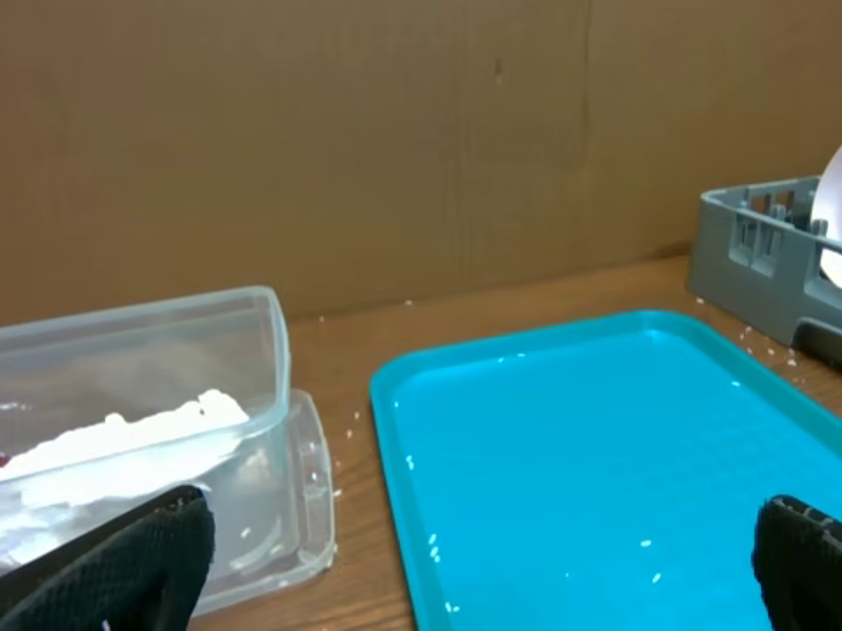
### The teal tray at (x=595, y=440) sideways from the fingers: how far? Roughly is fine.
The lateral move that lines the hand up with the teal tray at (x=595, y=440) is 8 cm right.

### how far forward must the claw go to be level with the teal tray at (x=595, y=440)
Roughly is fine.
Along the tool axis, the teal tray at (x=595, y=440) sits beyond the tool tip by 25 cm.

